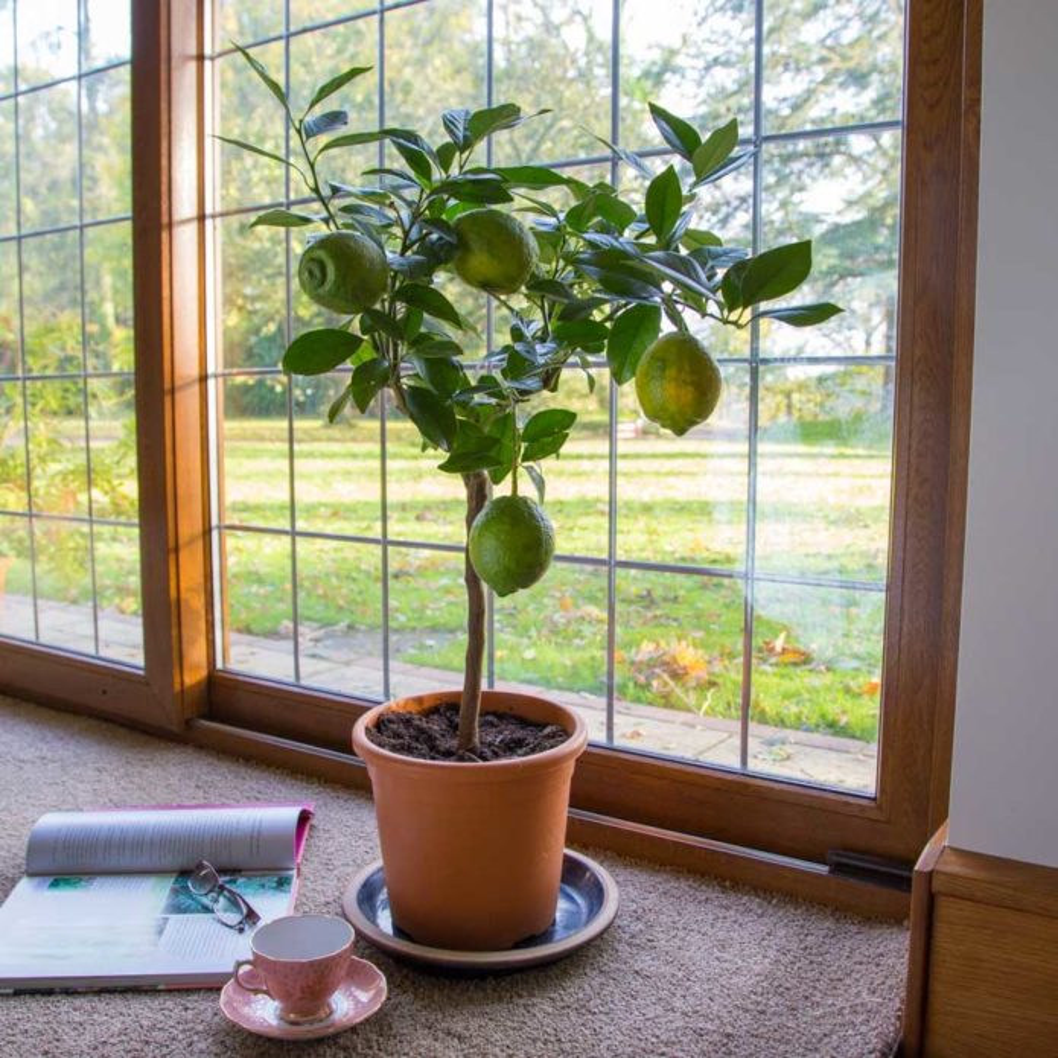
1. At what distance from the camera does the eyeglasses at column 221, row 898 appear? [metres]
Approximately 1.631m
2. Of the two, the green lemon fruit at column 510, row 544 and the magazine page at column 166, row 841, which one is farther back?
The magazine page
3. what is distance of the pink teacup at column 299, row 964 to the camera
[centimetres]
Approximately 138.1cm
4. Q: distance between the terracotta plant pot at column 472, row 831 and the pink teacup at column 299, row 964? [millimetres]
Approximately 201mm
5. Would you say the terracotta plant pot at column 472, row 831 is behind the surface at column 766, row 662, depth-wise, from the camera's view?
No
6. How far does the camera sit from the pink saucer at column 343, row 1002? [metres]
Approximately 1.430m
